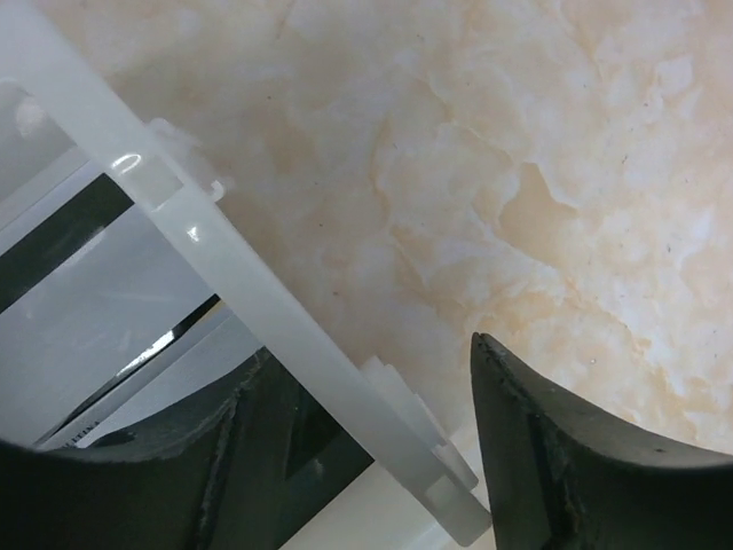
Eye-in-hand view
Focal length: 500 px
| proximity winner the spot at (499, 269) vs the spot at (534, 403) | The spot at (534, 403) |
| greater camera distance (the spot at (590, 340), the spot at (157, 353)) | The spot at (590, 340) |
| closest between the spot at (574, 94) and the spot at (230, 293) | The spot at (230, 293) |
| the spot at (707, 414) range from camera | 23 centimeters |
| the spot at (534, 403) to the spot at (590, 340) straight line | 13 centimeters |
